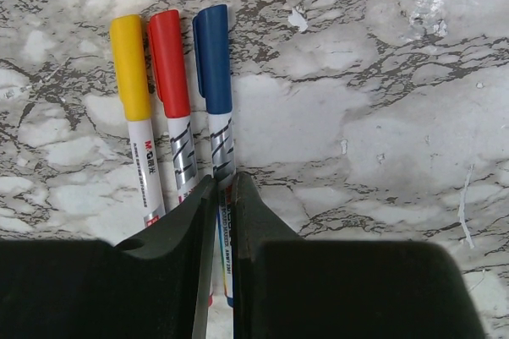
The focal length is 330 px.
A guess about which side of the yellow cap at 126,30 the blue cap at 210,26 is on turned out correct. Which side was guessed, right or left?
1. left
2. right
2. right
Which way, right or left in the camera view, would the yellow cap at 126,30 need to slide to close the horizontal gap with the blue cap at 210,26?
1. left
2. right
2. right
